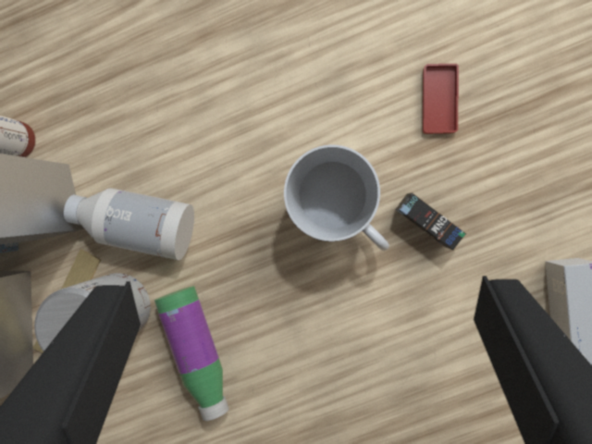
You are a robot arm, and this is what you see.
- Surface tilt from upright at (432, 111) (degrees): 90 degrees
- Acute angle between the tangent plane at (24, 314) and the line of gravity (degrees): 0 degrees
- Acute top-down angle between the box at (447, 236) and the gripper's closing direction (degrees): 38 degrees
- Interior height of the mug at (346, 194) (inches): 4 inches
